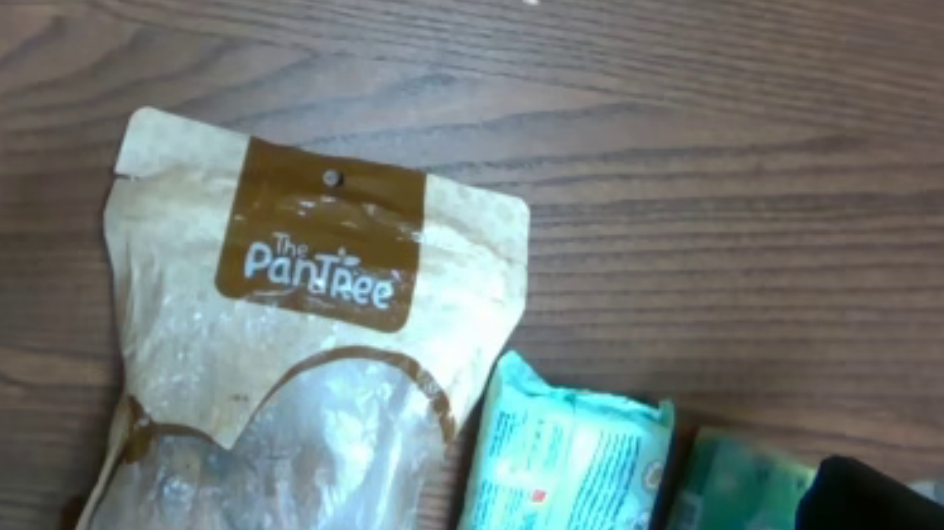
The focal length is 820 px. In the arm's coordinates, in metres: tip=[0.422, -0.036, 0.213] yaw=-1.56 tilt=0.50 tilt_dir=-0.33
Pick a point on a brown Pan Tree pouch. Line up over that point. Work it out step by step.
Brown Pan Tree pouch: at (324, 273)
Spot straight below the gripper: (262, 319)
Error right in the image ≈ 0.021 m
Error up in the image ≈ 0.015 m
Image right, in the arm's axes = (cos(yaw), sin(yaw)) = (cos(-1.56), sin(-1.56)) = (0.011, -1.000)
Image up, in the arm's axes = (-sin(yaw), cos(yaw)) = (1.000, 0.011)
Move = error right × image right + error up × image up = 0.021 × (0.011, -1.000) + 0.015 × (1.000, 0.011) = (0.015, -0.021) m
New position = tip + move = (0.422, -0.036) + (0.015, -0.021) = (0.437, -0.057) m
Distance to move = √(0.015² + (-0.021)²) = 0.026 m
Lined up to begin with (within 0.02 m)? 0.026 ≥ 0.02, so no
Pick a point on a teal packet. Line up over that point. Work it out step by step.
Teal packet: at (571, 453)
Spot straight below the gripper: (262, 319)
Error right in the image ≈ 0.114 m
Error up in the image ≈ -0.051 m
Image right, in the arm's axes = (cos(yaw), sin(yaw)) = (cos(-1.56), sin(-1.56)) = (0.011, -1.000)
Image up, in the arm's axes = (-sin(yaw), cos(yaw)) = (1.000, 0.011)
Move = error right × image right + error up × image up = 0.114 × (0.011, -1.000) + (-0.051) × (1.000, 0.011) = (-0.050, -0.115) m
New position = tip + move = (0.422, -0.036) + (-0.050, -0.115) = (0.372, -0.151) m
Distance to move = √((-0.050)² + (-0.115)²) = 0.125 m
Lined up to begin with (within 0.02 m)? 0.125 ≥ 0.02, so no
